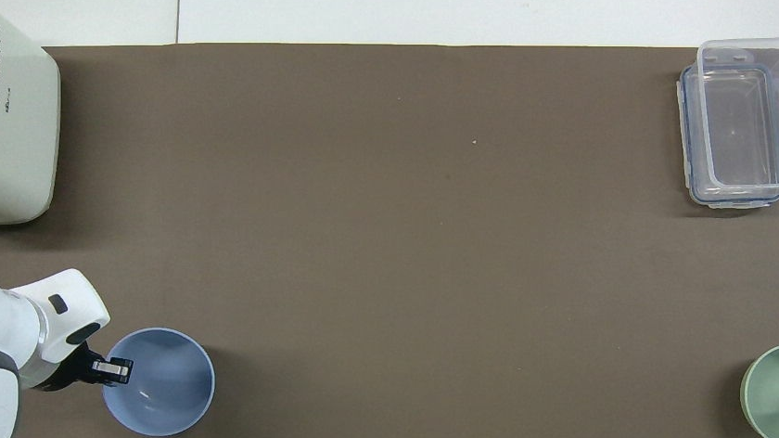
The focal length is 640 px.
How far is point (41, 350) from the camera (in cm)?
57.8
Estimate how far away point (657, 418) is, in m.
0.844
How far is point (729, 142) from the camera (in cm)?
88.3
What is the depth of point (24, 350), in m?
0.561
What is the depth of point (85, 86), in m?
0.896
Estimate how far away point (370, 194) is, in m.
0.879
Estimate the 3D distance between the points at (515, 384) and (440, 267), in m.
0.188
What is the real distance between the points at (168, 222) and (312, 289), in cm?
22.1
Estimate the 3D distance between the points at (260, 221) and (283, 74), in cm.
21.1
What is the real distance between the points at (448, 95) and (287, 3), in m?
0.271
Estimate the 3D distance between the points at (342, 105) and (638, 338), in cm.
51.9
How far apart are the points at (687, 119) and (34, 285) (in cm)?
80.9
